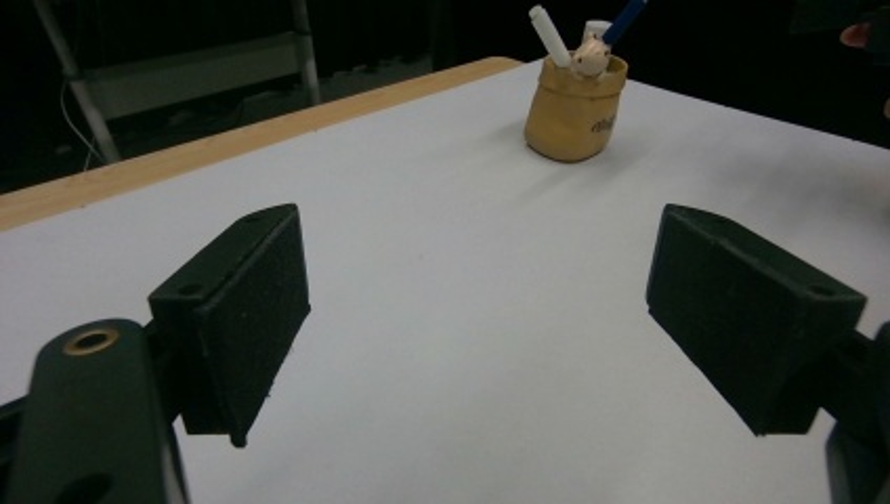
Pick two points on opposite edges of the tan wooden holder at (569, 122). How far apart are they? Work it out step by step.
Physical span ≈ 7.2 cm
Opposite edges: (536, 95), (615, 116)
Apparent span = √((615 - 536)² + (116 - 95)²) = 82 px
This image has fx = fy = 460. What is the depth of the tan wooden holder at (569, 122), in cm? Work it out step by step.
Distance = focal length × physical span / apparent span = 460 × 7.2 / 82 = 40.4 cm
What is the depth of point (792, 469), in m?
0.195
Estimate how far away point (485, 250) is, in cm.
30.8
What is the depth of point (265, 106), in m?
2.043
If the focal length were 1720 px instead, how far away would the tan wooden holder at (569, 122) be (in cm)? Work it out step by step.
Distance = focal length × physical span / apparent span = 1720 × 7.2 / 82 = 151.0 cm
